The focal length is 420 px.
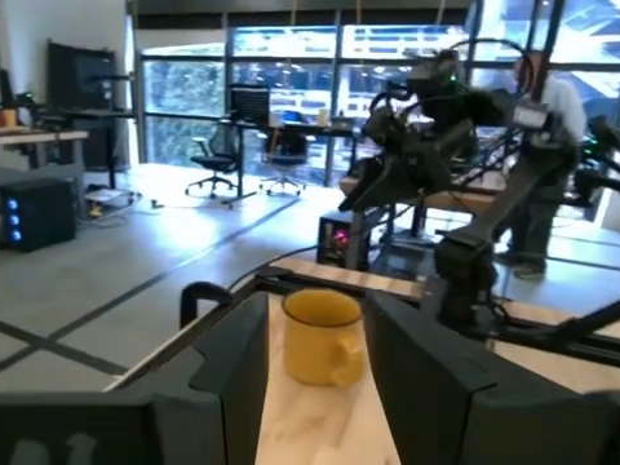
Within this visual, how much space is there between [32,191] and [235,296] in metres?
2.868

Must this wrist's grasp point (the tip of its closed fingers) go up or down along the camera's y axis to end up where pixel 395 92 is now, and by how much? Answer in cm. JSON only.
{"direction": "up", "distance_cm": 21.3}

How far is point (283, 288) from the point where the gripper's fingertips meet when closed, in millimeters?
707

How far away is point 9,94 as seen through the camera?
3.425 meters

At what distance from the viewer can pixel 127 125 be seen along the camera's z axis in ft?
17.076

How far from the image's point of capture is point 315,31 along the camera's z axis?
15.762 ft

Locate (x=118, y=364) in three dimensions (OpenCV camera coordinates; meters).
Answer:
(-0.864, 0.596, 1.806)

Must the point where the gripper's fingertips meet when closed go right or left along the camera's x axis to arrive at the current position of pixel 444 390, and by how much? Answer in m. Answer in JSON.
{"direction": "right", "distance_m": 0.020}

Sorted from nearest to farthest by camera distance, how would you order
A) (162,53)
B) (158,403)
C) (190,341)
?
(158,403)
(190,341)
(162,53)

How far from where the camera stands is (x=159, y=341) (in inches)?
79.39

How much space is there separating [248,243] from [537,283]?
2218 mm

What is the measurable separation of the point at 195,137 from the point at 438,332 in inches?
219.77

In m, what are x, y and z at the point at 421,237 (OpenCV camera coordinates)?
(0.933, 0.040, 3.616)

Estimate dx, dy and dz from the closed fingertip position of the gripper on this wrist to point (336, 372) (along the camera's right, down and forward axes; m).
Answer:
(0.032, 0.160, 0.429)

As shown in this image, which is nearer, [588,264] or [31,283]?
[31,283]

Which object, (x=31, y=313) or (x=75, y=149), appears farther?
(x=75, y=149)

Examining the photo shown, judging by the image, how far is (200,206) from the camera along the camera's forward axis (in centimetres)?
450.7

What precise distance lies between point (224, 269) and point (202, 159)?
7.804 feet

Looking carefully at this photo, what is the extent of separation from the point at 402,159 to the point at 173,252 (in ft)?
9.521

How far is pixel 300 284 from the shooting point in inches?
33.02

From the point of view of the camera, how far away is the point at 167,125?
537.4cm

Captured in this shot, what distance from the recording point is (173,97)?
17.395 feet

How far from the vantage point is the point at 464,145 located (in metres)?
0.585

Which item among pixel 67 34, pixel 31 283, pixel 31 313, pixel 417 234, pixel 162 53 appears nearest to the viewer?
pixel 31 313

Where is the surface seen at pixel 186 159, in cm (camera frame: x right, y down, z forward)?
(-162.4, -95.6, 538.8)

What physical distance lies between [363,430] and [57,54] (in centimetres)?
509.6
